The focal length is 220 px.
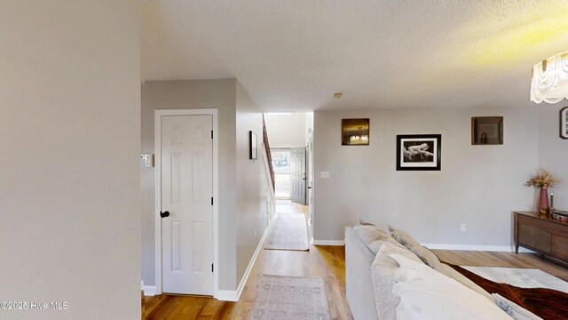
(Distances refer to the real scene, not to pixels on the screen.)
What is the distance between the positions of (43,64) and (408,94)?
3380 mm

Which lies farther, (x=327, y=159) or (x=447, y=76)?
(x=327, y=159)

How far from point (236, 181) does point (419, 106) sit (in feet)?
10.4

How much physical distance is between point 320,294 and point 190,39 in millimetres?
2647

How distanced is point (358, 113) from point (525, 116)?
8.44 ft

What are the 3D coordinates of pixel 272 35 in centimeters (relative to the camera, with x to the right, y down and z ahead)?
(-8, -89, 156)

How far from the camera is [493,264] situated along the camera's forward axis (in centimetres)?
303

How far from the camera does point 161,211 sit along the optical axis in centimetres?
238

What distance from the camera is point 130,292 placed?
104 centimetres

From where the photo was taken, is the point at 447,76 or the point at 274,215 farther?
the point at 274,215

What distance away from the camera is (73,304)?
784mm

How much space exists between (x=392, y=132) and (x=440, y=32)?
2367mm

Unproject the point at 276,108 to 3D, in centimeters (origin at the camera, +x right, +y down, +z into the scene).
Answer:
(-13, -86, 369)

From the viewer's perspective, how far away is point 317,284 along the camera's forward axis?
99.4 inches

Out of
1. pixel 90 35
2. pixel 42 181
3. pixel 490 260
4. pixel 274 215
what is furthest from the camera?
pixel 274 215

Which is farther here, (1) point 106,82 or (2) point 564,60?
(2) point 564,60

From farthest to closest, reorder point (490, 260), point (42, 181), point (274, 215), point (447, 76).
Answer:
point (274, 215) → point (490, 260) → point (447, 76) → point (42, 181)

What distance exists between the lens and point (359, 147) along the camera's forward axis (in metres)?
3.81

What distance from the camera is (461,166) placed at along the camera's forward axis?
143 inches

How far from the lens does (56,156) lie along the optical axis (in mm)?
739

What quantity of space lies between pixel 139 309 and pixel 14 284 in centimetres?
61

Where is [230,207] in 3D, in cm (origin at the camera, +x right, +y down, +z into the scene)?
(-57, 50, 231)

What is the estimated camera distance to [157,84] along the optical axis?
237cm
